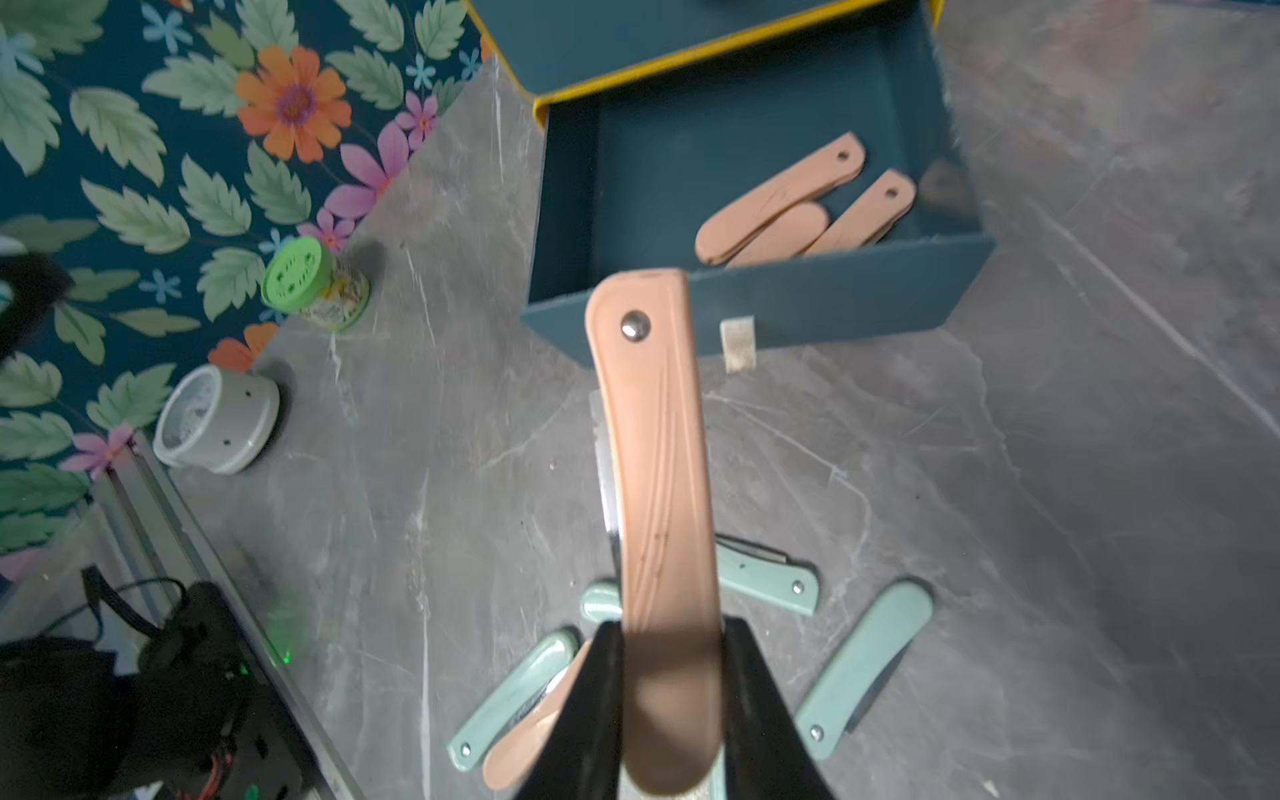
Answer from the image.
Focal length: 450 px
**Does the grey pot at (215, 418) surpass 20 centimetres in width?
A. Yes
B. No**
B.

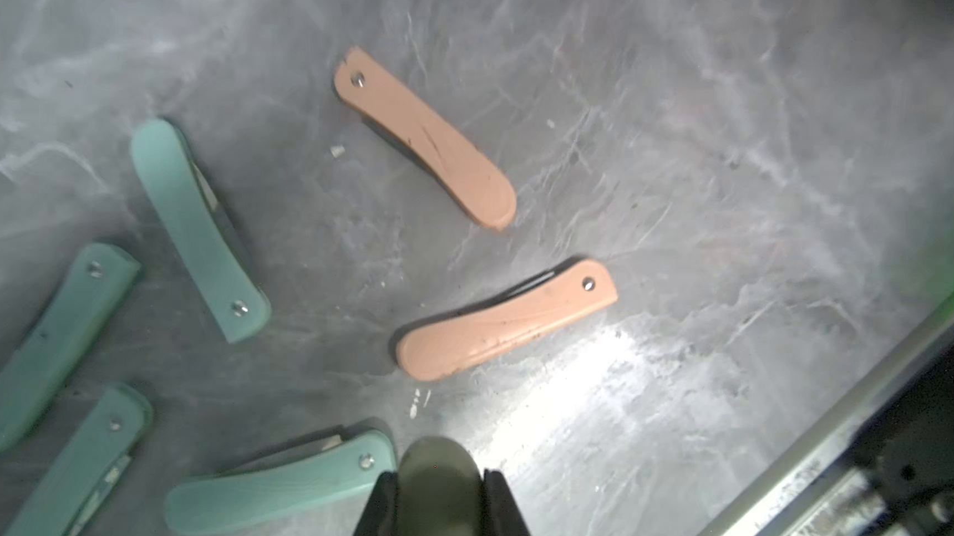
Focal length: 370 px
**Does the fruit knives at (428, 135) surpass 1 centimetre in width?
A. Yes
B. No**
A.

